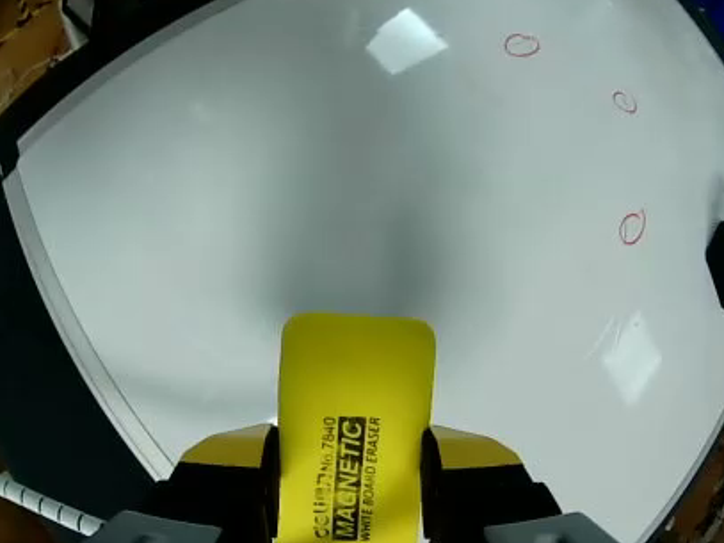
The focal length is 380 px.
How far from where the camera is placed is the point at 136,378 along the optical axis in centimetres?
17.4

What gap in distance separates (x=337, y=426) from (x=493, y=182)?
0.583 feet

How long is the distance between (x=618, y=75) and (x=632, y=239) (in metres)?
0.163

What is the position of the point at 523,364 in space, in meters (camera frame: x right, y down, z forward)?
(0.097, 0.055, 0.206)

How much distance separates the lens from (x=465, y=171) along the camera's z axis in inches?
8.44

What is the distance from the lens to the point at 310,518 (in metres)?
0.089

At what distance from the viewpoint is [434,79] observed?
0.723 ft

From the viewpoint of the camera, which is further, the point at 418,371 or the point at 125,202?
the point at 125,202

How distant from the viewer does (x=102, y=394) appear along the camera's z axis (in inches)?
6.65

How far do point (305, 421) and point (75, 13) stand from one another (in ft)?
3.664

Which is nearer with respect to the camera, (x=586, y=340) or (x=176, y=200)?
(x=176, y=200)

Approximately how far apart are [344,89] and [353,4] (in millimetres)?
82

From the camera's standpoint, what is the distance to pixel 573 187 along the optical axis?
8.91 inches

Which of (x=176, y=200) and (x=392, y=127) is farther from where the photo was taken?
(x=392, y=127)

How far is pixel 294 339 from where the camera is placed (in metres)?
0.103

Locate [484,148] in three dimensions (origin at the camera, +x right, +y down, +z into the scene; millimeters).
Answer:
(78, -77, 219)

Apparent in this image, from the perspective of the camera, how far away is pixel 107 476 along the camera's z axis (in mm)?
162
